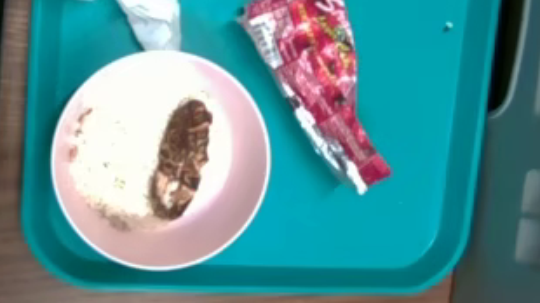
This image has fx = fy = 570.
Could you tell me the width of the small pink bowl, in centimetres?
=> 12.2 cm.
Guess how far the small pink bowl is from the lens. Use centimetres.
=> 33.1 cm.
